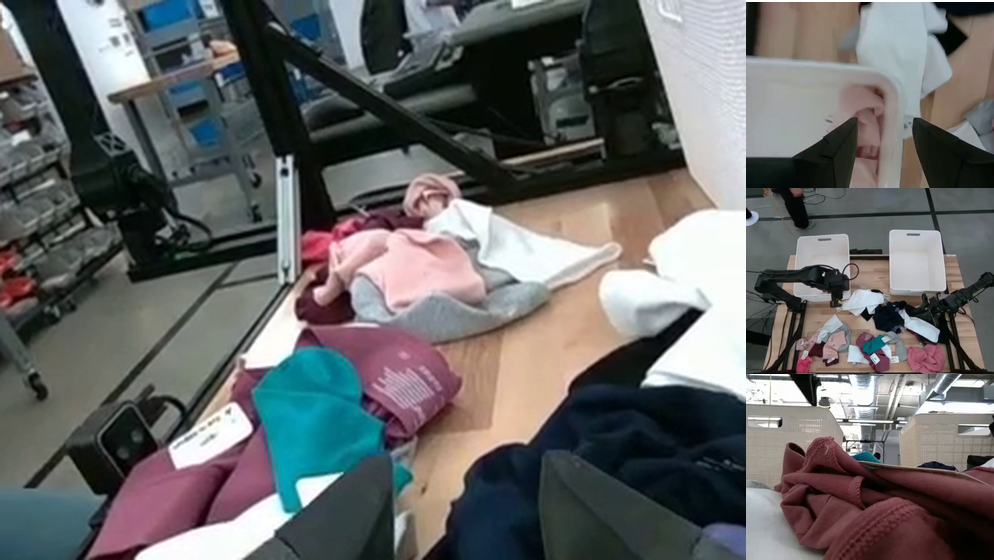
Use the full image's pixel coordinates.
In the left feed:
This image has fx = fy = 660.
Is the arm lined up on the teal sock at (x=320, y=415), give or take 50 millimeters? nope
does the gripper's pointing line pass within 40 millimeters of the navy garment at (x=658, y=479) nope
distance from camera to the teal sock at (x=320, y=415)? roughly 371 millimeters
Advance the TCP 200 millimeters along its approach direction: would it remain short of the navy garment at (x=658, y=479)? nope
